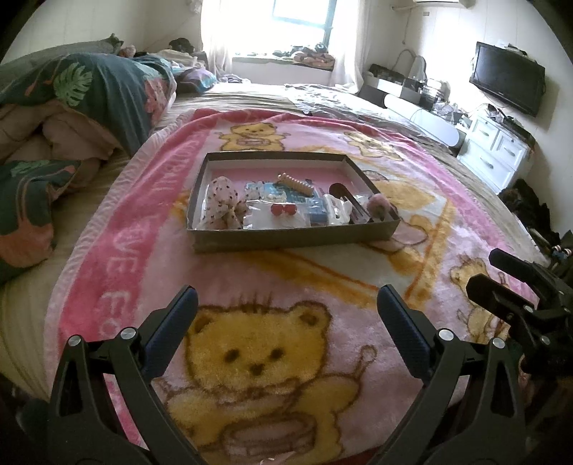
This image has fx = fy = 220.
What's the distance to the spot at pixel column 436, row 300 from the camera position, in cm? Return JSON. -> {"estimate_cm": 24.0}
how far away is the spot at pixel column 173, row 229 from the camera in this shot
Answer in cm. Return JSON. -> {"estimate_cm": 29.5}
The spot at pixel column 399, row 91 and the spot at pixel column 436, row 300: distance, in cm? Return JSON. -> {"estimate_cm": 244.2}
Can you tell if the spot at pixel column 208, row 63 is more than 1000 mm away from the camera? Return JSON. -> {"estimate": true}
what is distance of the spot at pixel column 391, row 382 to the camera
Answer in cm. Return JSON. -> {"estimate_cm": 16.6}
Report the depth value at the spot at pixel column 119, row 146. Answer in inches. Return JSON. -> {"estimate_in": 14.6}
